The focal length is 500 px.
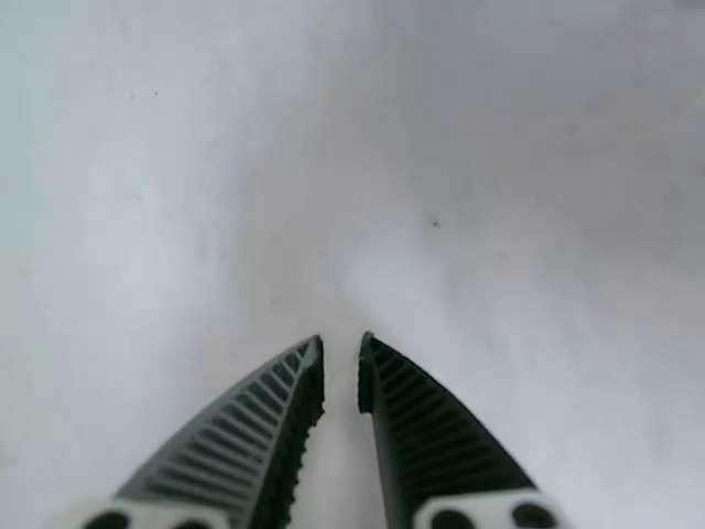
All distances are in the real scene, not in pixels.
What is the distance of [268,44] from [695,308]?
0.142 m

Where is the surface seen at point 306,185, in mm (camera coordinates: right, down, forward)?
(-14, -25, 153)

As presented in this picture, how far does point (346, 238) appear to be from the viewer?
0.146 metres

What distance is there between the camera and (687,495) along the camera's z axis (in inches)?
4.14

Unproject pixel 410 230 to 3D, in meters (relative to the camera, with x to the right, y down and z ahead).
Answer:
(0.016, -0.010, 0.137)

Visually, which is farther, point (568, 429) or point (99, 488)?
point (99, 488)

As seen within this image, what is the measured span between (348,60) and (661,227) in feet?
0.315

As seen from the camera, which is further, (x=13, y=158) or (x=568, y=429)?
(x=13, y=158)

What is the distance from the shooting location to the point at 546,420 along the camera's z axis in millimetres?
119

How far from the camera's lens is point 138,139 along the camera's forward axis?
7.40 inches

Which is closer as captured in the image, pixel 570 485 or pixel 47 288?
pixel 570 485

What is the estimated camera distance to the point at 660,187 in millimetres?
112

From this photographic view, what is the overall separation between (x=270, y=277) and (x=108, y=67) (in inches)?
4.57

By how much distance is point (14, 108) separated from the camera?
8.87 inches

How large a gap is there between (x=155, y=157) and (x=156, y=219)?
0.023 metres

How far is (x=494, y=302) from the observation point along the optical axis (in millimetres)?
126

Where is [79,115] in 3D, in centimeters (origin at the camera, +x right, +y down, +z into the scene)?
(-11.1, -6.2, 20.4)

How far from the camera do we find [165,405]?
173 millimetres

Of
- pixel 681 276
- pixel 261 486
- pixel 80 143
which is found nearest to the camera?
pixel 261 486

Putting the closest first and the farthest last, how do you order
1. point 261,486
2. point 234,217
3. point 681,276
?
point 261,486
point 681,276
point 234,217

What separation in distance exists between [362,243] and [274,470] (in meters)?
0.072

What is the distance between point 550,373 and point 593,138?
5.7cm

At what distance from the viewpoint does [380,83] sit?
14.4cm
